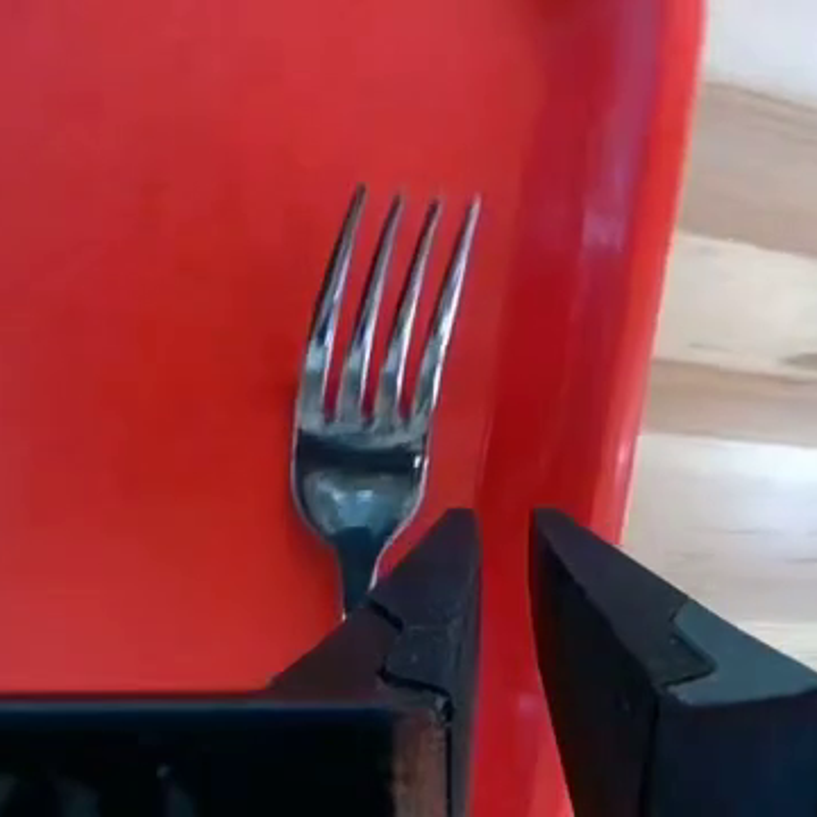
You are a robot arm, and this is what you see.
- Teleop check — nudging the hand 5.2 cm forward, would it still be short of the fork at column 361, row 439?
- No.
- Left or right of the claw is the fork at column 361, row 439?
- Left.
